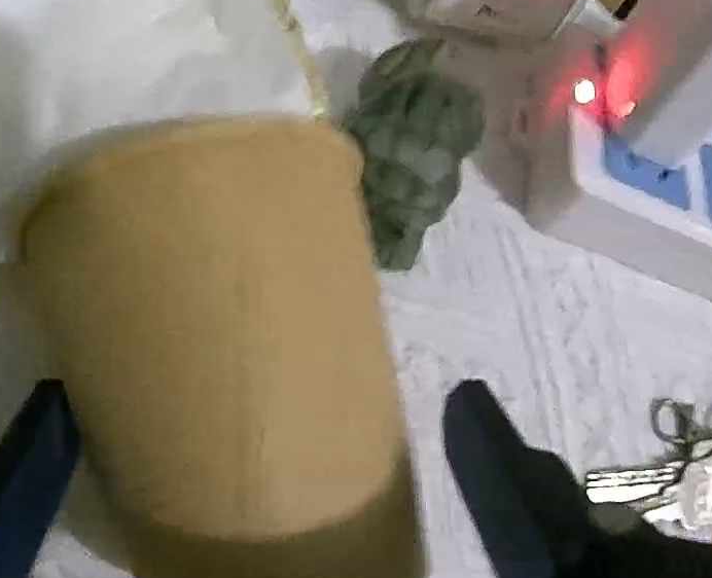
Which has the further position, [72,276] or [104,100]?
[104,100]

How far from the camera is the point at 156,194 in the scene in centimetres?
8.8

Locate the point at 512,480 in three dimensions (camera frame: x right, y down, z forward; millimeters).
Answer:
(24, 29, 90)

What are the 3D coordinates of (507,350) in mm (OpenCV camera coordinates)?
(44, 18, 179)

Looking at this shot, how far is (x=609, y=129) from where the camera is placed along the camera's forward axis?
0.188 m

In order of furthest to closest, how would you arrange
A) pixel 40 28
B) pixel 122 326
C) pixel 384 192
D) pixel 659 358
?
1. pixel 659 358
2. pixel 384 192
3. pixel 40 28
4. pixel 122 326

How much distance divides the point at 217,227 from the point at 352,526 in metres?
0.048

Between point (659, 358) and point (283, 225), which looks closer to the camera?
point (283, 225)

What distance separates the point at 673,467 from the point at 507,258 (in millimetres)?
88

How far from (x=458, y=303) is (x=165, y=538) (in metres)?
0.114

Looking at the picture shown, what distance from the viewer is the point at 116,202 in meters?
0.088

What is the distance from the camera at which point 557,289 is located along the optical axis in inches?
7.55

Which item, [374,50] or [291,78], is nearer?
[291,78]

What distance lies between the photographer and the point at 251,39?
13.3 centimetres

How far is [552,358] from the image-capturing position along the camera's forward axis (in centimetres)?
18.2

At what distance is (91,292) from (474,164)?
0.143 metres

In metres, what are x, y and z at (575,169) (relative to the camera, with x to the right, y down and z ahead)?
(0.068, -0.035, 0.182)

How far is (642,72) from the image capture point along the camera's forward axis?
0.575ft

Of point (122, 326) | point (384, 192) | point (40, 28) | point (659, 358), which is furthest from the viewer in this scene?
point (659, 358)

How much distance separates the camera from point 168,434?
0.087 meters

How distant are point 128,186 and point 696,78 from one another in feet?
0.514

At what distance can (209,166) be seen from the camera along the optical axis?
8.9 centimetres

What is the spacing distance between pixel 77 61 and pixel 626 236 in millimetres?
168
